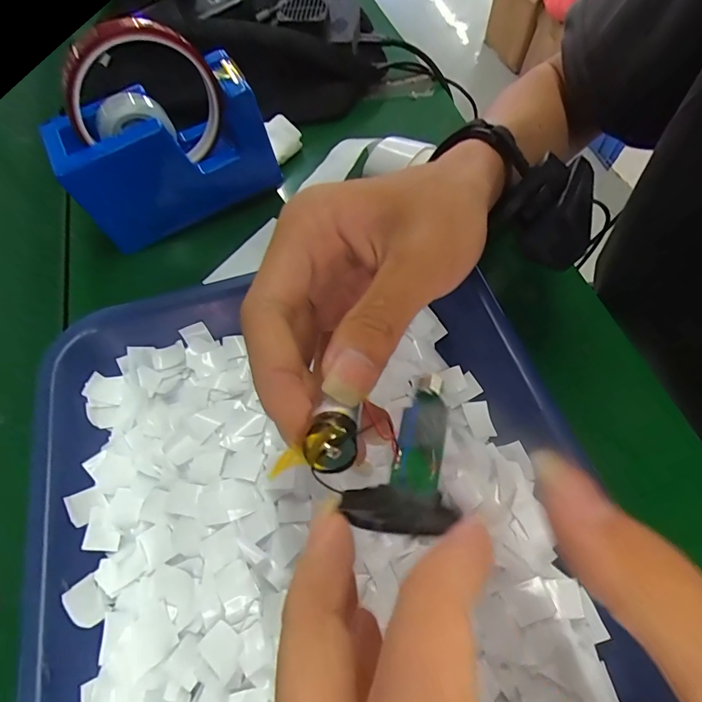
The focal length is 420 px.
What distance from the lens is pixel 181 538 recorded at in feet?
0.65

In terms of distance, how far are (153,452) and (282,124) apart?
27.5cm

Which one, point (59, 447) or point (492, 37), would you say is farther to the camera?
point (492, 37)

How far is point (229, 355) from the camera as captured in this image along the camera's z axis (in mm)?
256

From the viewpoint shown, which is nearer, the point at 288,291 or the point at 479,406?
the point at 288,291

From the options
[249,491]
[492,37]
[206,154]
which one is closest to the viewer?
[249,491]

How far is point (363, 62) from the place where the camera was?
1.294ft

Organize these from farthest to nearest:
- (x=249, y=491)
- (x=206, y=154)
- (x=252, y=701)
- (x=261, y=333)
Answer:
(x=206, y=154), (x=249, y=491), (x=252, y=701), (x=261, y=333)

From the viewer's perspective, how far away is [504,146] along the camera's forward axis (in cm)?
21.1

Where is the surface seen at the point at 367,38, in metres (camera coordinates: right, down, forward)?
(0.015, -0.294, 0.398)

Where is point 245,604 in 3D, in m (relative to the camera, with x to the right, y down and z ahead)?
(-0.046, 0.110, 0.184)

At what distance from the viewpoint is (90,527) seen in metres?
0.20

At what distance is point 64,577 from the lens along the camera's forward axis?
0.18 meters

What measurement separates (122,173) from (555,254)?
0.26m

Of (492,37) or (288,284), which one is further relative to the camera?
(492,37)

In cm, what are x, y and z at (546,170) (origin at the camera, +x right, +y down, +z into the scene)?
(9.4, -8.7, 20.4)

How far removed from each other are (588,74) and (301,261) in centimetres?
25.0

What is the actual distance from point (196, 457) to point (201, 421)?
0.066 feet

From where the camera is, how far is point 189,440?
0.23 metres

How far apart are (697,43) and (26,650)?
1.378ft

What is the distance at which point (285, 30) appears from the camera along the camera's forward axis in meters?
0.36

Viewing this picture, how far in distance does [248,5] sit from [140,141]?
0.728 ft

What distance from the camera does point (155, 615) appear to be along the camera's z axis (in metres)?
0.18
